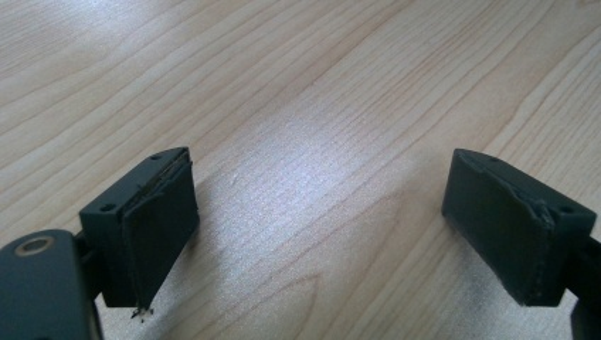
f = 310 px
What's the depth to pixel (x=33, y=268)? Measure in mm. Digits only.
56
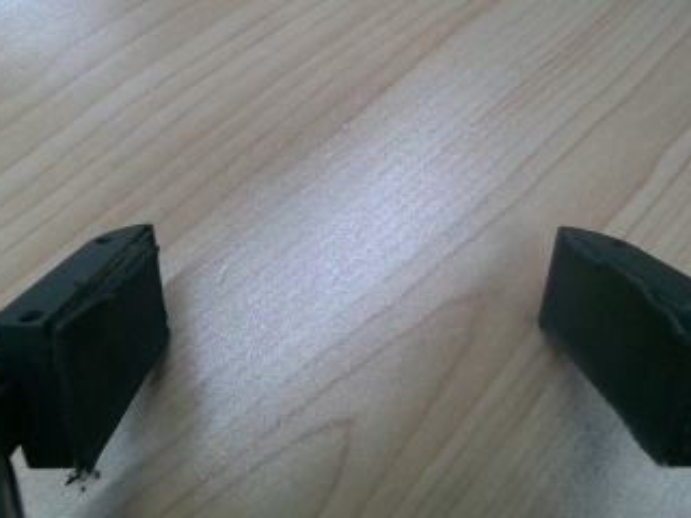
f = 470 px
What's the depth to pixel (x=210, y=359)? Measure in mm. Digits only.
99
